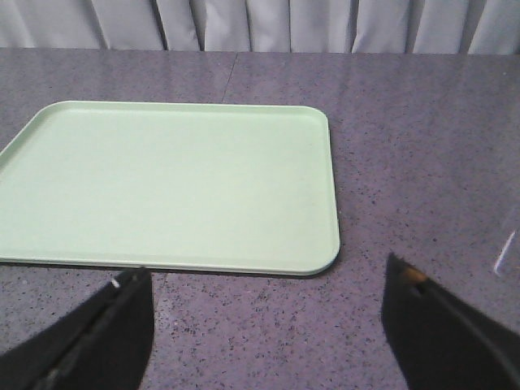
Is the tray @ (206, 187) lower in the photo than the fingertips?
No
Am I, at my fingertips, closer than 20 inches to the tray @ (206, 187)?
Yes
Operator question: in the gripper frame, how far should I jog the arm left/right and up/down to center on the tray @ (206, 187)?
Left: 2.3 inches and down: 3.1 inches
